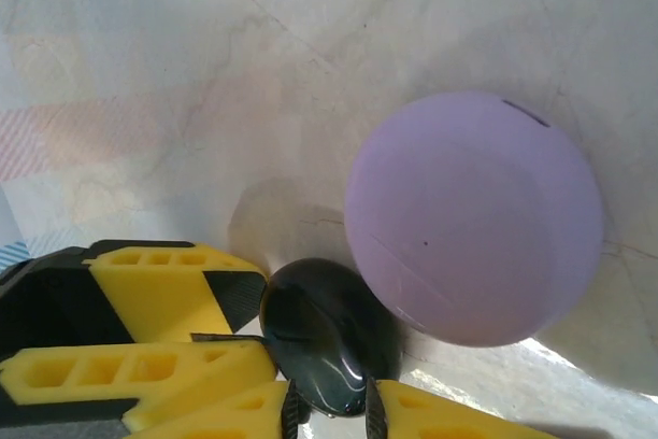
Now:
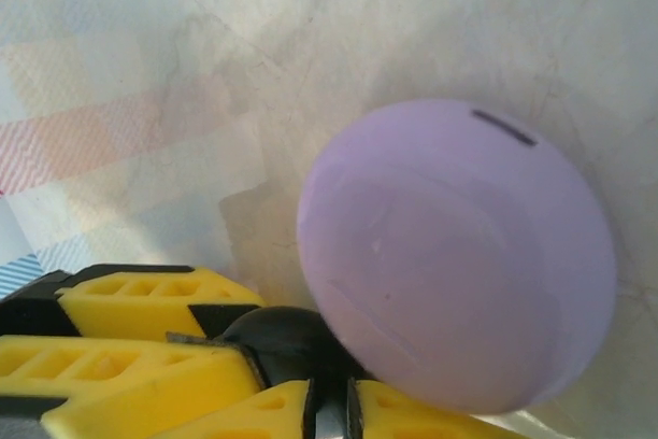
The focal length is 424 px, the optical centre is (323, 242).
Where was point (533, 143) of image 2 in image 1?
[548, 125]
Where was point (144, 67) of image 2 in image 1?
[193, 58]
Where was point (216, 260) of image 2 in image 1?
[239, 240]
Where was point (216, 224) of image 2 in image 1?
[245, 204]
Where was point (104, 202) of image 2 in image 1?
[123, 186]
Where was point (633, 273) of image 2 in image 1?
[615, 235]
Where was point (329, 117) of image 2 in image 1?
[371, 108]
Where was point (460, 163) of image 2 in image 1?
[495, 134]
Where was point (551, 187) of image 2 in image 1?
[560, 155]
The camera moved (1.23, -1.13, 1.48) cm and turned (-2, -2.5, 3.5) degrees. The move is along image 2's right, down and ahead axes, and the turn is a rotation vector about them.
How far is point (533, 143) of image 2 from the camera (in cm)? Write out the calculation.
Match in image 1: (548, 125)
Lens distortion: small
Without the rotation = (548, 125) rotated by (2, 2.5, -3.5) degrees = (567, 91)
Parallax in y = 91 - 143 = -52 px
Pixels from centre = 91 - 242 = -151 px
Depth = (focal length · move down - pixels from centre · move ahead) / parallax = (424 · (-1.13) - (-151) · 1.48) / (-52) = (-479.12 - (-223.48)) / (-52) = -255.64 / (-52) = 4.9 cm
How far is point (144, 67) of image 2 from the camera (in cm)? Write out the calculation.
Match in image 1: (193, 58)
Lens distortion: small
Without the rotation = (193, 58) rotated by (2, 2.5, -3.5) degrees = (200, 50)
Parallax in x = 200 - 144 = 56 px
Pixels from centre = 200 - 323 = -123 px
Depth = (focal length · move right - pixels from centre · move ahead) / parallax = (424 · 1.23 - (-123) · 1.48) / 56 = (521.52 - (-182.04)) / 56 = 703.56 / 56 = 12.6 cm
